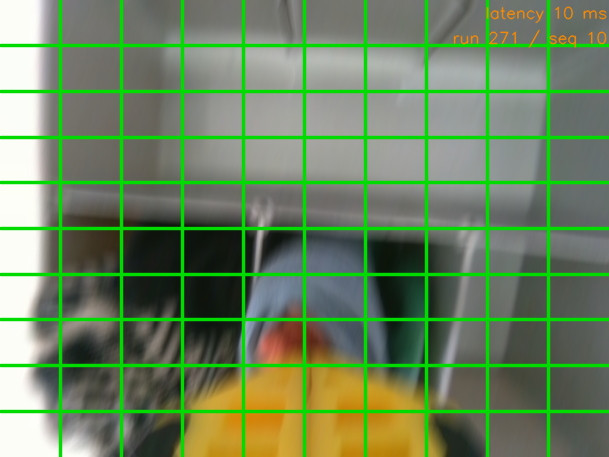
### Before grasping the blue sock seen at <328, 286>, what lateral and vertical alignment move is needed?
You'd go 0.5 cm to the right and 1.9 cm up.

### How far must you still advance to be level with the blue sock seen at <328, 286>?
That'd be 1.0 cm.

